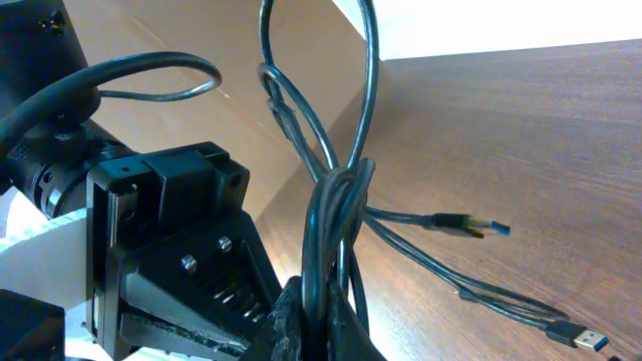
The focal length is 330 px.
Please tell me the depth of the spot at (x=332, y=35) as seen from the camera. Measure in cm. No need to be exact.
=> The camera sees the spot at (x=332, y=35) at a depth of 98 centimeters.
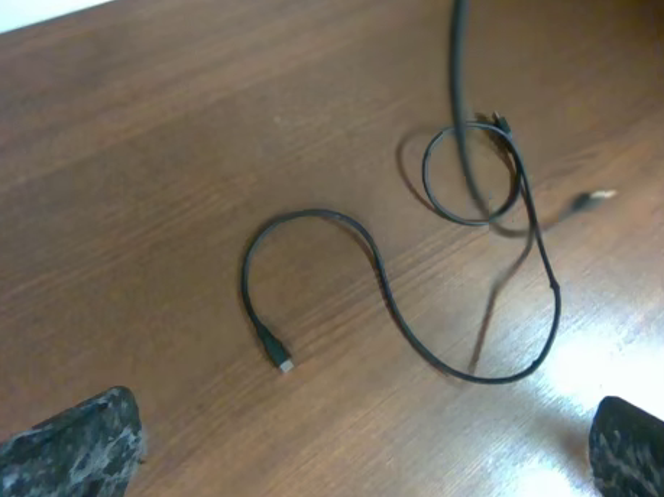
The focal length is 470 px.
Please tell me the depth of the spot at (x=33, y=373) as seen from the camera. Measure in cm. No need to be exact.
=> The camera sees the spot at (x=33, y=373) at a depth of 39 centimeters.
